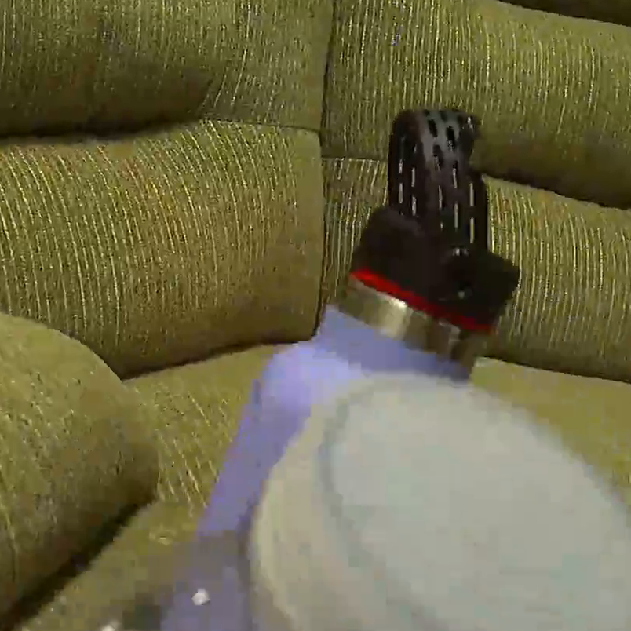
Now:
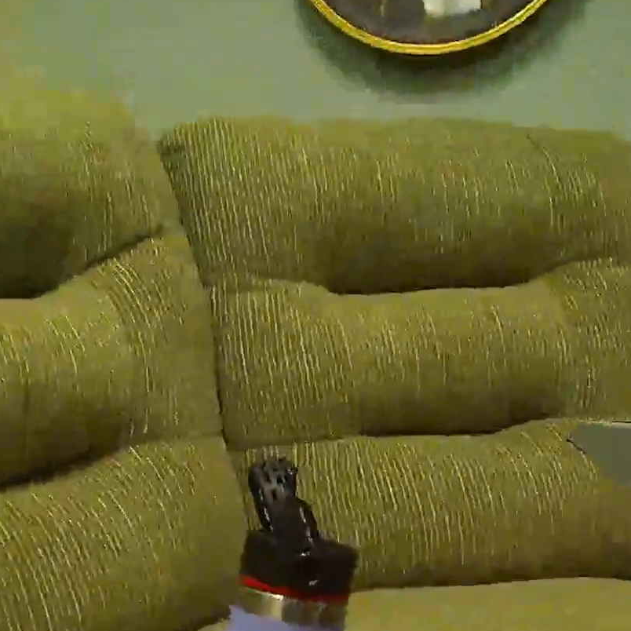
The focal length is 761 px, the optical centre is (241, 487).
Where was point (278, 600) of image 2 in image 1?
[400, 310]
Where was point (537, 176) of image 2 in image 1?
out of view
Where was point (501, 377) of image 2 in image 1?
out of view
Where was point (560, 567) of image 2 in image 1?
out of view
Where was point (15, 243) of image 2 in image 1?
out of view
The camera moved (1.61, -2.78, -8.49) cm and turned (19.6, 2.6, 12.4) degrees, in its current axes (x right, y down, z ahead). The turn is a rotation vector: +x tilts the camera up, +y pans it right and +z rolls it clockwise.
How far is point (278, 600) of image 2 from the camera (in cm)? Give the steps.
In image 1: (400, 310)
Lens distortion: small
With the camera's turn undone = (400, 310) rotated by (-19.6, -2.6, -12.4) degrees = (348, 547)
Parallax in x = 348 − 278 = 70 px
Pixels from centre = 348 − 241 = 107 px
Depth = (focal length × move right − pixels from centre × move ahead) / parallax = (761 × 1.61 − 107 × (-8.49)) / 70 = (1225.21 − (-908.43)) / 70 = 2133.64 / 70 = 30.5 cm
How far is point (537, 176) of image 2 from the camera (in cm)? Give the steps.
In image 1: out of view, so can't triangulate
Estimated depth ≈ 105.1 cm
